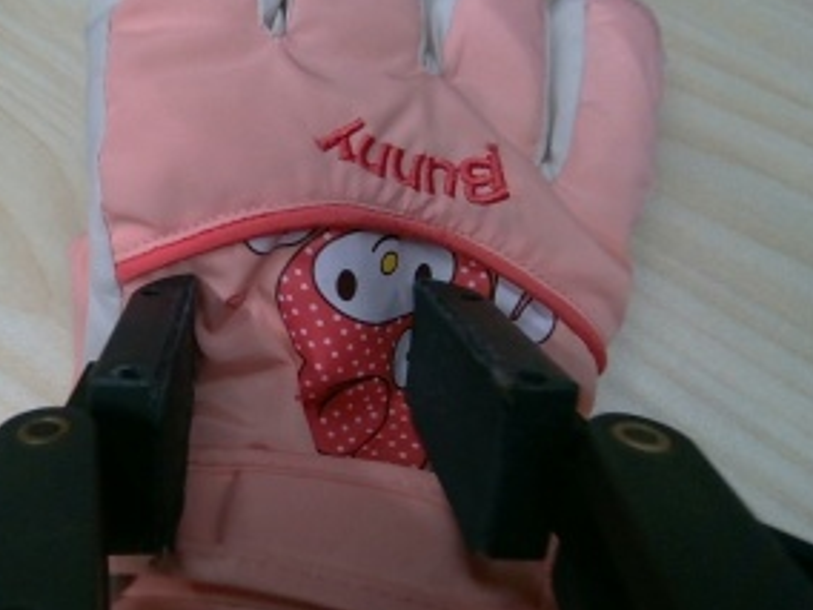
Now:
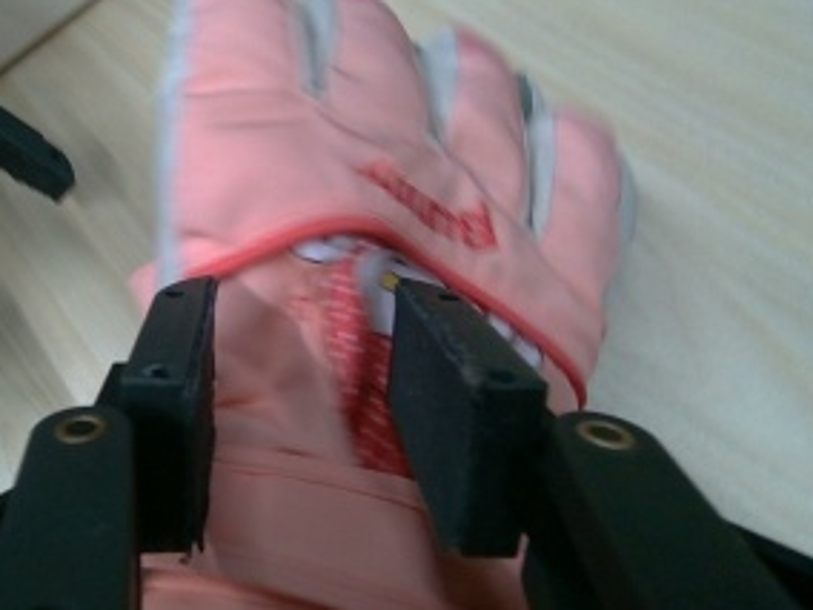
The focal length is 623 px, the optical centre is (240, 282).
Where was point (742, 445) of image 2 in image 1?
out of view
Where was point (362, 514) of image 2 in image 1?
moved
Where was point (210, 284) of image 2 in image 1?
moved
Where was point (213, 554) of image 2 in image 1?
moved
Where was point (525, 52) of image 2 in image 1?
out of view
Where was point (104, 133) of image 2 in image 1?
out of view
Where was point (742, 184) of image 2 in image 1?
out of view
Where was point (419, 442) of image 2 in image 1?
on the gripper
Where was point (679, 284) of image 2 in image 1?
out of view
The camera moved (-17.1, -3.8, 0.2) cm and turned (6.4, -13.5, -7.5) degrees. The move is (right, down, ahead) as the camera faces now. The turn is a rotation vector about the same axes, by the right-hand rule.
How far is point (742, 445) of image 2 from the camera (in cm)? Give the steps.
Same point in image 1: out of view, so can't triangulate
Depth by eye ≈ 15.6 cm
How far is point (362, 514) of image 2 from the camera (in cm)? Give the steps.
Same point in image 1: it moved, so can't triangulate
Depth by eye ≈ 9.3 cm
